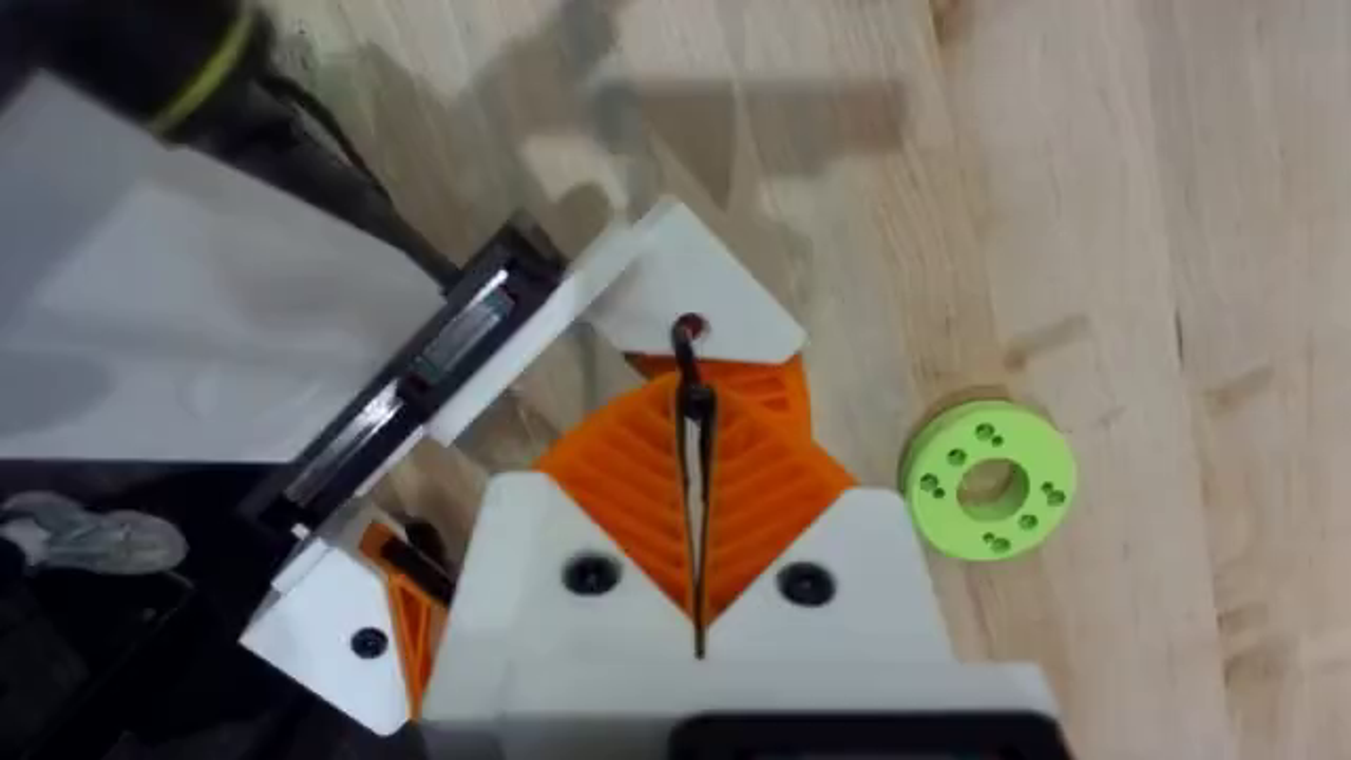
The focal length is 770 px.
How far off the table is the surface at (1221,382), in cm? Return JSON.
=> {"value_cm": 0.0}
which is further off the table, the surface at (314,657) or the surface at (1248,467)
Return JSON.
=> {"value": "surface at (314,657)"}
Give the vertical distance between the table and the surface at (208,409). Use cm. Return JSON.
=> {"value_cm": 23.5}
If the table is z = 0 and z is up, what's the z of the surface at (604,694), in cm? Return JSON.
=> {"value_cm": 30.9}
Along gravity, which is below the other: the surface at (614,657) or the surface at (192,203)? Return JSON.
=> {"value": "surface at (192,203)"}
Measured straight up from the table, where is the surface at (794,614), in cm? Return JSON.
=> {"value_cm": 29.9}
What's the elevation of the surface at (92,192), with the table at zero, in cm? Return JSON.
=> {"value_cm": 26.6}
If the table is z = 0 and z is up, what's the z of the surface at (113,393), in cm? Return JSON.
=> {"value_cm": 25.2}
